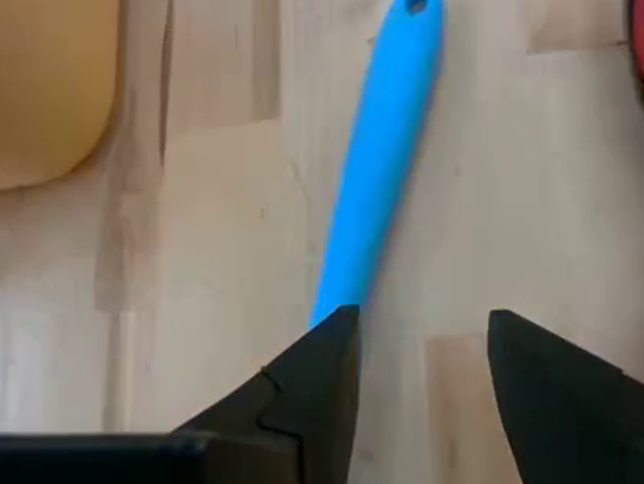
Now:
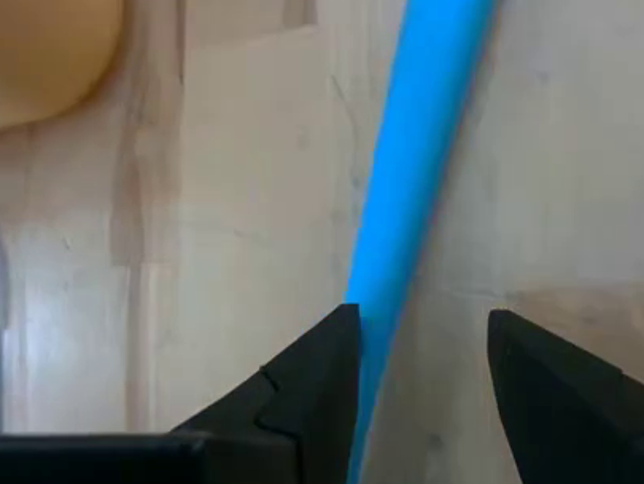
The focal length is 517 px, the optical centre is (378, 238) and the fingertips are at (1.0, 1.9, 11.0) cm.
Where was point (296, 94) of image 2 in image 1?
[262, 174]
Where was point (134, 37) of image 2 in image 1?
[122, 120]
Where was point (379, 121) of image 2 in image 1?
[336, 192]
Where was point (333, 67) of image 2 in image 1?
[293, 154]
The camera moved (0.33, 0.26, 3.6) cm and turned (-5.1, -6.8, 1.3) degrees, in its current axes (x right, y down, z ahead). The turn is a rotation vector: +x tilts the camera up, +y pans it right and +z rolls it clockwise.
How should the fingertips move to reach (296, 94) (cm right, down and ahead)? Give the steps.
In image 1: (262, 174)
Lens distortion: small
With the camera's turn undone = (262, 174) rotated by (5.1, 6.8, -1.3) degrees = (322, 130)
Disparity in y = 130 - 94 = 36 px
Pixels from centre = 130 - 238 = -108 px
Depth = (focal length · move down - pixels from centre · move ahead) / disparity = (517 · 0.26 - (-108) · 3.6) / 36 = (134.42 - (-388.8)) / 36 = 523.22 / 36 = 14.5 cm
Right of the camera = (x - centre x) · depth / focal length = (296 - 378) · 14.5 / 517 = -2.3 cm
Down from the camera = (y - centre y) · depth / focal length = (94 - 238) · 14.5 / 517 = -4.0 cm
From the fingertips = (right, down, depth) - fingertips = (-2.3, -4.0, 14.5) - (1.0, 1.9, 11.0) = (-3.3, -5.9, 3.5) cm
If I closed now, would that point be between the fingertips? no
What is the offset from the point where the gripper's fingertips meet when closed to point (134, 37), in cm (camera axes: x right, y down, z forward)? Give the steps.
In image 1: (122, 120)
Lens distortion: small
With the camera's turn undone = (122, 120) rotated by (5.1, 6.8, -1.3) degrees = (187, 83)
Disparity in x = 187 - 134 = 53 px
Pixels from centre = 187 - 378 = -191 px
Depth = (focal length · move right - pixels from centre · move ahead) / disparity = (517 · 0.33 - (-191) · 3.6) / 53 = (170.61 - (-687.6)) / 53 = 858.21 / 53 = 16.2 cm
Right of the camera = (x - centre x) · depth / focal length = (134 - 378) · 16.2 / 517 = -7.6 cm
Down from the camera = (y - centre y) · depth / focal length = (37 - 238) · 16.2 / 517 = -6.3 cm
From the fingertips = (right, down, depth) - fingertips = (-7.6, -6.3, 16.2) - (1.0, 1.9, 11.0) = (-8.6, -8.2, 5.2) cm
If I closed now, would that point be between the fingertips? no
